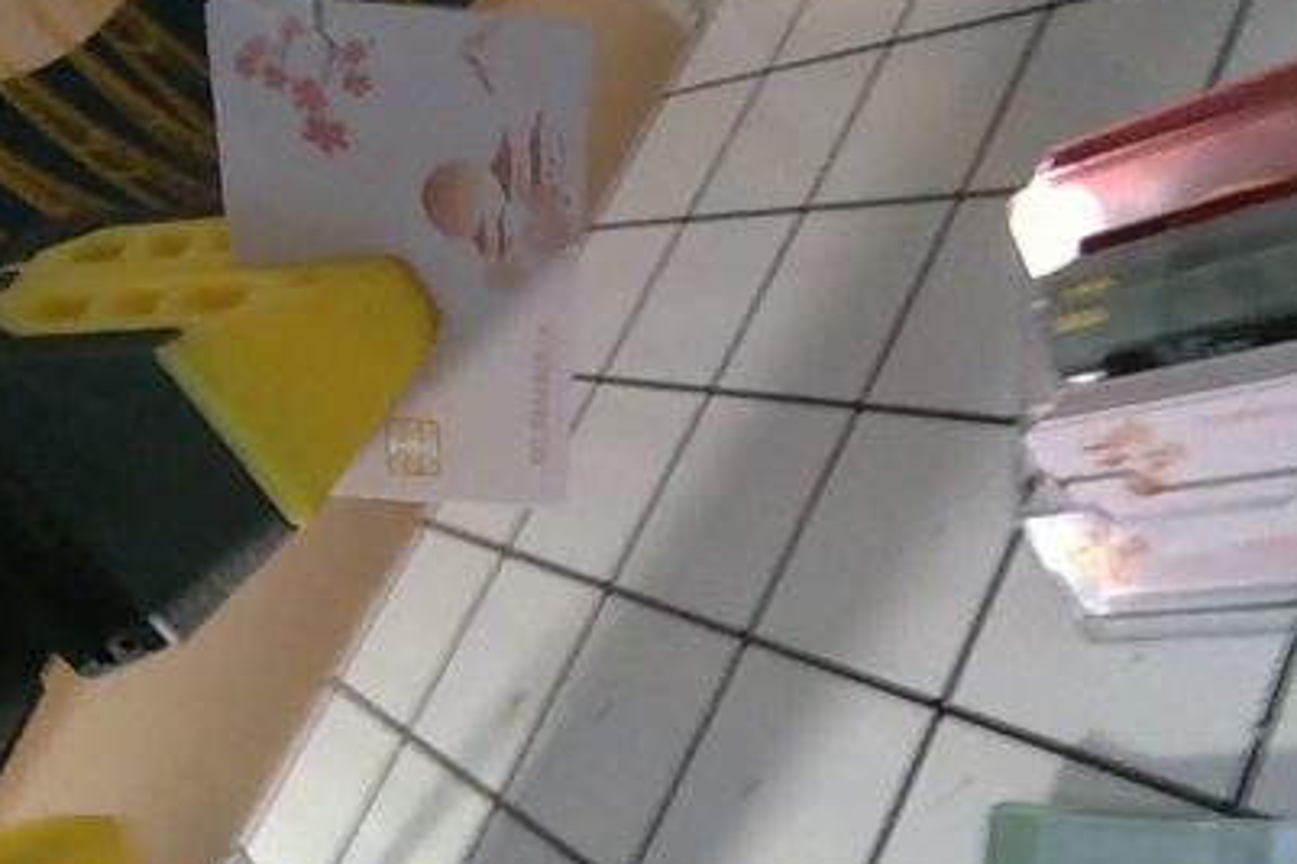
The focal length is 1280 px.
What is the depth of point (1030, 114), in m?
0.519
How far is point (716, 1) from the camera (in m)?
0.814
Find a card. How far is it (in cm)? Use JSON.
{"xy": [389, 131], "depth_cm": 18.7}
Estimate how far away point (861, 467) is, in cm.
48.1
